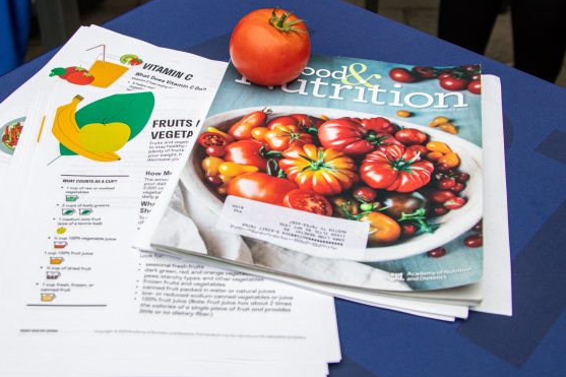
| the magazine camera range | 594 millimetres |
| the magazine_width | 206 millimetres |
